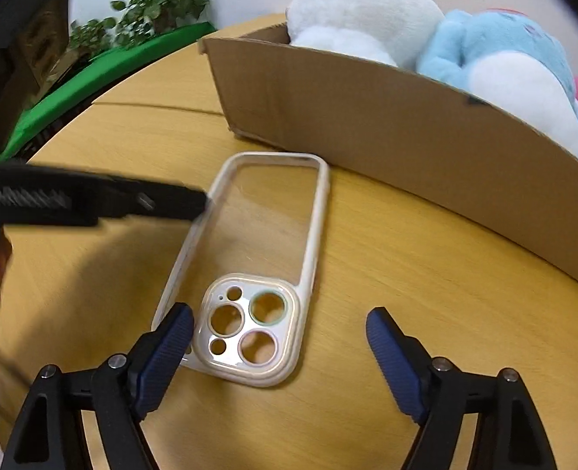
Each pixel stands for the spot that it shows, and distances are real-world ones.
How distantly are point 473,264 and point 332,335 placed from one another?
10.3 centimetres

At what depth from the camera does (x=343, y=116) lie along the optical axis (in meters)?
0.148

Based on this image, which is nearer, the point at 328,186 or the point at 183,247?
the point at 183,247

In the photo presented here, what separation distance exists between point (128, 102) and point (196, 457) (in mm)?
490

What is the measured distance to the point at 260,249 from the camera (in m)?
0.160

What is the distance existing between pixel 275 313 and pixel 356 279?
49mm

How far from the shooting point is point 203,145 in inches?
9.41

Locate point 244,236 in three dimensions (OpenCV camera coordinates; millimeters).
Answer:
(-28, 1, 167)

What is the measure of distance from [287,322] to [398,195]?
0.119 m

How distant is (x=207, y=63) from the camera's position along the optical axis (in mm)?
417

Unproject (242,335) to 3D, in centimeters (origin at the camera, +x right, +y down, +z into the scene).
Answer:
(-2.2, 4.8, 12.1)

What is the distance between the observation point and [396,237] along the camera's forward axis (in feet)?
0.522

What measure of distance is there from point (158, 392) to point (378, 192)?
0.570 feet

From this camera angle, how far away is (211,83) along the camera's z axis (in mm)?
340

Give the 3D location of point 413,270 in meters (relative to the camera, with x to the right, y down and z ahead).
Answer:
(0.074, 0.021, 0.145)

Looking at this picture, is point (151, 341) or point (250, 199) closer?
point (151, 341)

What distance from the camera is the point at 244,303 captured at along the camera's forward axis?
12.9cm

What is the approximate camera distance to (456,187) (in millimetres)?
139

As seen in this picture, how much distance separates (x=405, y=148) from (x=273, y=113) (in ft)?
0.305

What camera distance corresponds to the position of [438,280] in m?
0.140

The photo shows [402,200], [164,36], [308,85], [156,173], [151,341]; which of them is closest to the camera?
[151,341]

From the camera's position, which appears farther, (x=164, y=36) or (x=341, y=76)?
(x=164, y=36)

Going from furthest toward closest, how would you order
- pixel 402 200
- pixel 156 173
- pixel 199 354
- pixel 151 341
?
pixel 156 173
pixel 402 200
pixel 199 354
pixel 151 341
